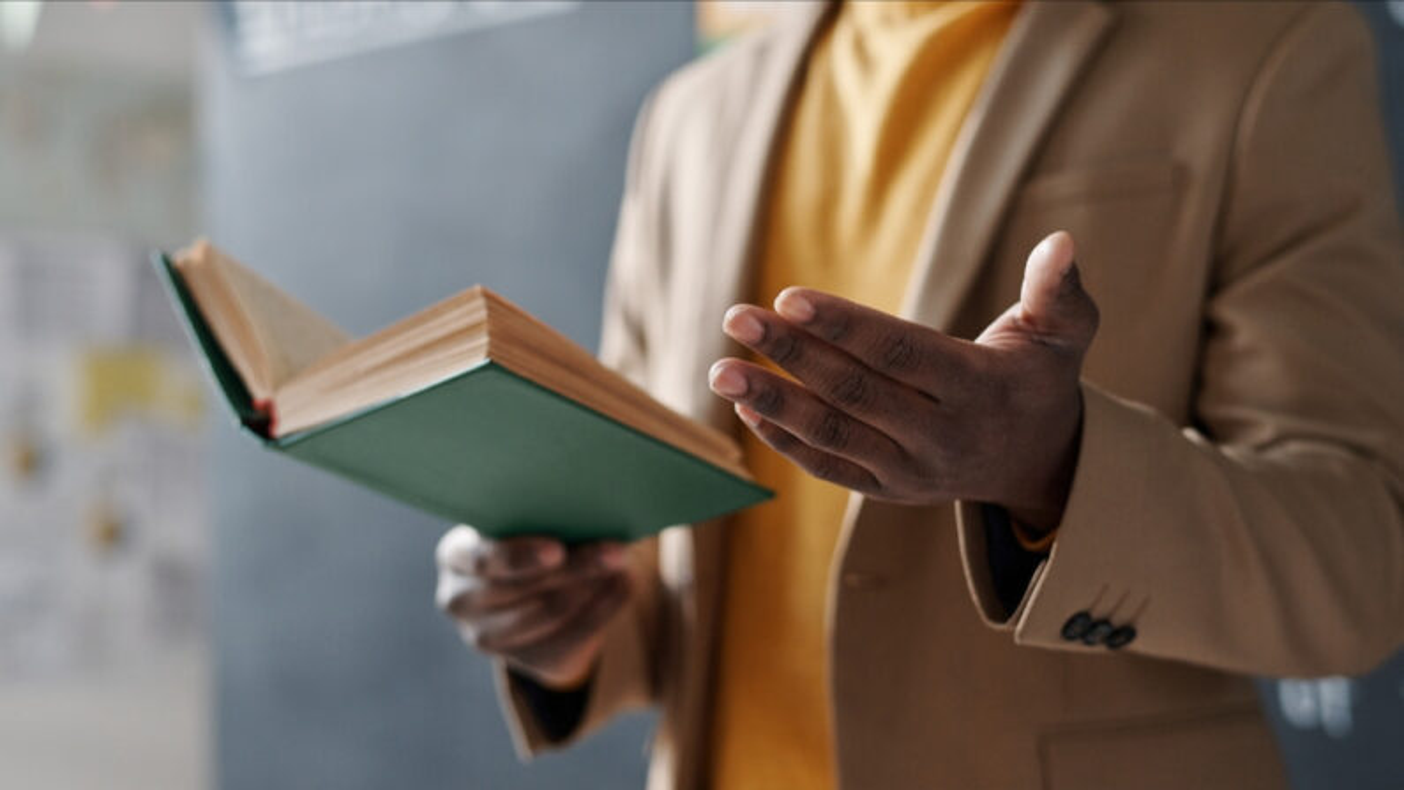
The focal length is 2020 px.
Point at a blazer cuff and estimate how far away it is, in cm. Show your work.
Pixel: (1079, 541)
Edges: (1026, 644), (1132, 403)
Size in pixels = sqrt((1132 - 1026)^2 + (644 - 403)^2) = 263 px
True size: about 12.3 cm
Distance from the camera = focal length * true size / size in pixels = 2020 * 12.3 / 263 = 94.5 cm
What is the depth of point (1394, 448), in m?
1.047
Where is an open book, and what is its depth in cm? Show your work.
Pixel: (456, 412)
Edges: (175, 301), (763, 497)
Size in pixels = sqrt((763 - 175)^2 + (497 - 301)^2) = 620 px
True size: about 31.9 cm
Distance from the camera = focal length * true size / size in pixels = 2020 * 31.9 / 620 = 103.9 cm
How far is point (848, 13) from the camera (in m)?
1.290
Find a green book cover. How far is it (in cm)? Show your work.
Pixel: (495, 451)
Edges: (214, 377), (765, 499)
Size in pixels = sqrt((765 - 214)^2 + (499 - 377)^2) = 564 px
True size: about 29.5 cm
Distance from the camera = focal length * true size / size in pixels = 2020 * 29.5 / 564 = 105.7 cm
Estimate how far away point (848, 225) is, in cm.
119.9
